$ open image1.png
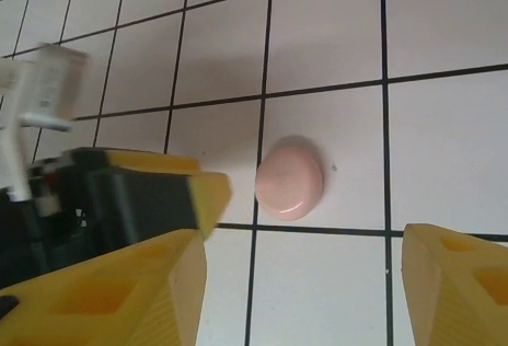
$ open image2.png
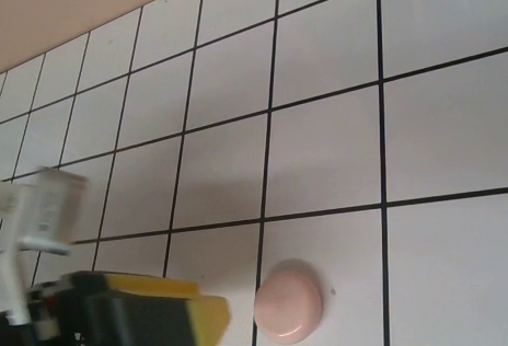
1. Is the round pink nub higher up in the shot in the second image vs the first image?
no
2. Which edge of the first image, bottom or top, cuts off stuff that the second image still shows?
top
